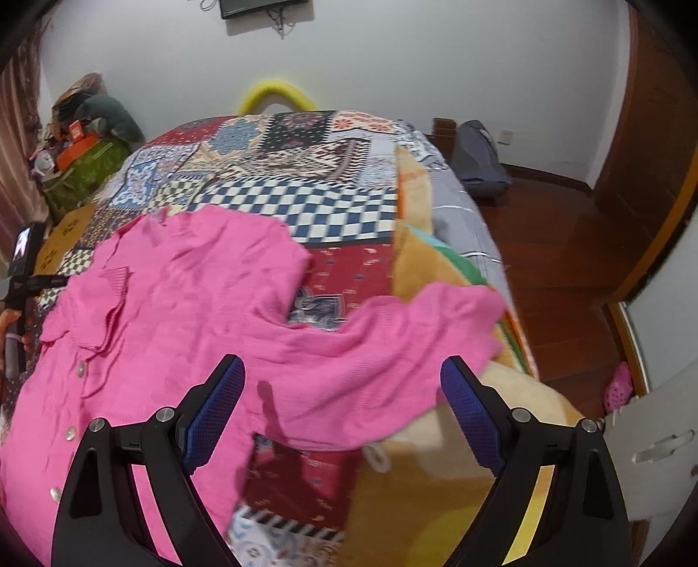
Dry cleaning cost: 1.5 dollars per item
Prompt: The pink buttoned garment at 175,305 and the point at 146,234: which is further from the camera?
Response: The point at 146,234 is deeper.

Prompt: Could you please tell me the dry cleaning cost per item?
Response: 1.5 dollars

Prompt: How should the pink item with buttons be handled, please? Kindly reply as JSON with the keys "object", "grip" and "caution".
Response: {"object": "pink buttoned garment", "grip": "pinch a fold of the fabric gently, such as at the sleeve", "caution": "avoid pulling on the buttons or stretching the fabric"}

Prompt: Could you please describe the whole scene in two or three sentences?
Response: A pink garment with buttons is spread out on a bed with a patchwork cover and a yellow and orange blanket. A pile of belongings sits at the far left, and a grey bag rests near the wall on the right. The dark jaws of a gripper are visible in the foreground.

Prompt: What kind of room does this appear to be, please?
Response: A bedroom

